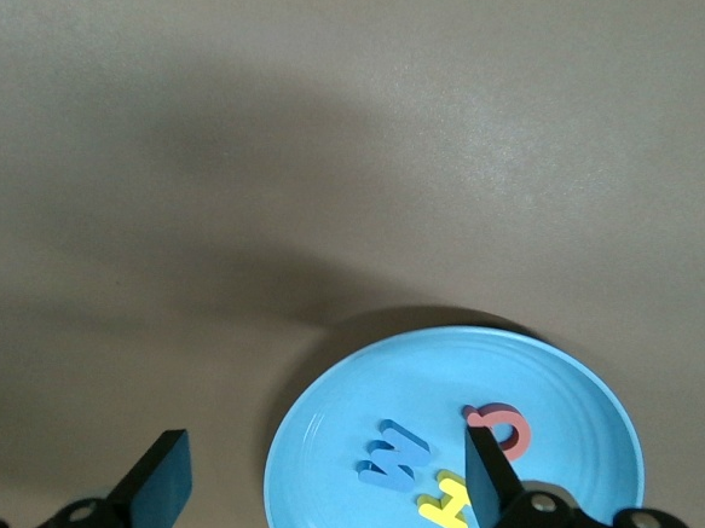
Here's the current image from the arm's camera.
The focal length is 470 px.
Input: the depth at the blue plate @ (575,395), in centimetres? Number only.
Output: 24.2
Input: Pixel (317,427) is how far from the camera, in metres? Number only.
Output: 0.252
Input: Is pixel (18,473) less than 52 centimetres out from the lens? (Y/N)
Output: Y
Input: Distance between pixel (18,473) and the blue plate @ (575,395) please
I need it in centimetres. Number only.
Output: 32.0
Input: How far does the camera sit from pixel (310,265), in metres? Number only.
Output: 0.238
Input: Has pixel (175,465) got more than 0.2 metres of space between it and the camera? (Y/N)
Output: N
